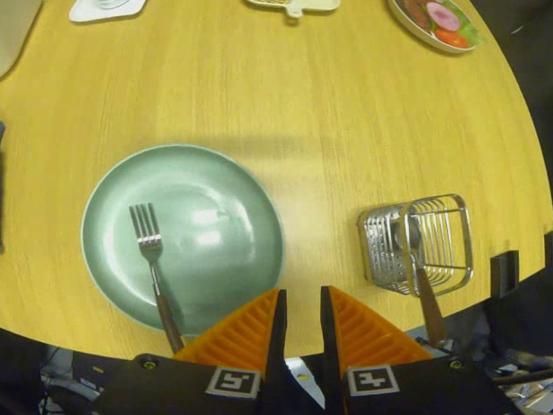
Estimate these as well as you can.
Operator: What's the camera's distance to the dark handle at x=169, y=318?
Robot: Roughly 9.0 in.
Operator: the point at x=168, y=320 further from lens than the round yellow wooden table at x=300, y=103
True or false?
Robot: False.
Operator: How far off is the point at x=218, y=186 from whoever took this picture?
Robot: Roughly 11.3 in.
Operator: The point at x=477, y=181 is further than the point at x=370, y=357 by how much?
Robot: Roughly 10.8 in.
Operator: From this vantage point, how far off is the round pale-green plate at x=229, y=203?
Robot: Roughly 11.4 in.
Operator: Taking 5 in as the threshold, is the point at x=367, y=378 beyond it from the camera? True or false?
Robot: False.
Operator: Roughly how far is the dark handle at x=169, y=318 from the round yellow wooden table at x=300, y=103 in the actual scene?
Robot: Roughly 11.8 in.
